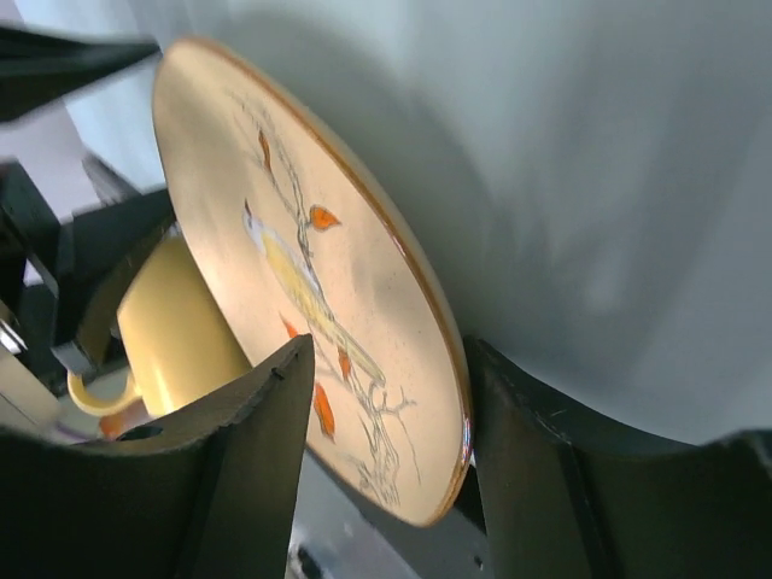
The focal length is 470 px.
Q1. To separate the yellow mug at column 183, row 350 from the gripper, is it good advice to move the yellow mug at column 183, row 350 toward the camera image's left?
A1. yes

Q2. Suppose the yellow mug at column 183, row 350 gets bumped rightward in the photo. Does that move it toward the centre?
A2. yes

